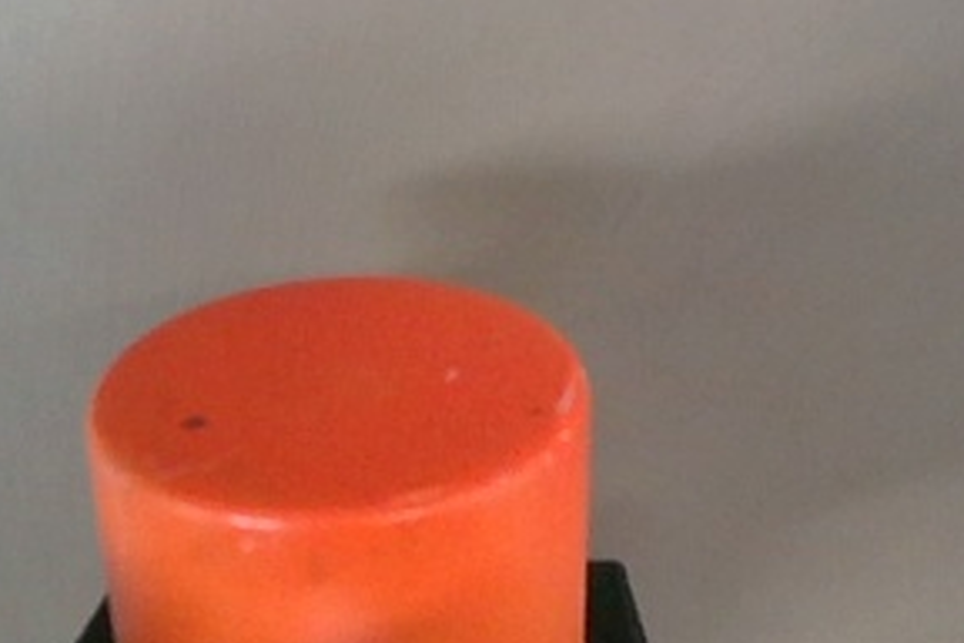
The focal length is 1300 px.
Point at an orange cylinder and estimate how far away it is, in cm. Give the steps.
Location: (336, 463)
Endpoints: (112, 604), (580, 604)
Apparent size = 580 - 112 = 468 px
Real size: about 4.1 cm
Distance from the camera = focal length * real size / apparent size = 1300 * 4.1 / 468 = 11.4 cm
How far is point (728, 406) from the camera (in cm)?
18.1
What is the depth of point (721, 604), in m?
0.19
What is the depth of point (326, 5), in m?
0.17
